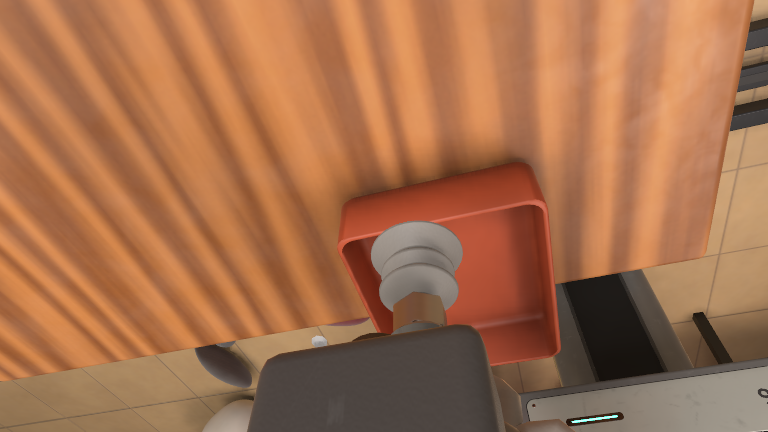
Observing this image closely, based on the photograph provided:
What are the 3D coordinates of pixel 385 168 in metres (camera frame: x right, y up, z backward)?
(0.001, 0.036, -0.372)

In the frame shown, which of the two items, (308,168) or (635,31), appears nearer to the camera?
(635,31)

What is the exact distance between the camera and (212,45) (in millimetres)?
311

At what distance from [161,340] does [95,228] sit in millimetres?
158

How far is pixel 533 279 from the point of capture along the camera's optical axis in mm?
444

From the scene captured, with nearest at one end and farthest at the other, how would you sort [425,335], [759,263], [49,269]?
[425,335]
[49,269]
[759,263]

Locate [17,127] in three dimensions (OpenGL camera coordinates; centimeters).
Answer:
(-25.9, 6.3, -35.0)

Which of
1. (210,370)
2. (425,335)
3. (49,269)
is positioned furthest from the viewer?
(210,370)

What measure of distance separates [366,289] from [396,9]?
8.39 inches

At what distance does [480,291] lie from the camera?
1.493 feet

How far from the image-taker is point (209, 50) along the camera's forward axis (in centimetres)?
31.3

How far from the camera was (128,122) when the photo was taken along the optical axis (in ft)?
1.139

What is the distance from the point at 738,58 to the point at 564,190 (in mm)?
136

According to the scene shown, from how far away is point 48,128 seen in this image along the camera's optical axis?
35.1cm

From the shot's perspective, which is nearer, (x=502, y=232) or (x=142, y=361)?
(x=502, y=232)

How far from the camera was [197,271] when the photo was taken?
1.465ft

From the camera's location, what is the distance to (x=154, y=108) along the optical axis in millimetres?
340

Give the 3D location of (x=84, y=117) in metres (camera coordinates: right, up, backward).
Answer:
(-0.209, 0.069, -0.345)

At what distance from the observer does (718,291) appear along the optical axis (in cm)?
157.9

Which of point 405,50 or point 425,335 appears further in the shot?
point 405,50

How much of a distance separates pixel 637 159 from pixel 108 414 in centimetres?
239.4

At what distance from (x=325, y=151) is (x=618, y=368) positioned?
2.233 ft

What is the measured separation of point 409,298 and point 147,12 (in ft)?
0.900
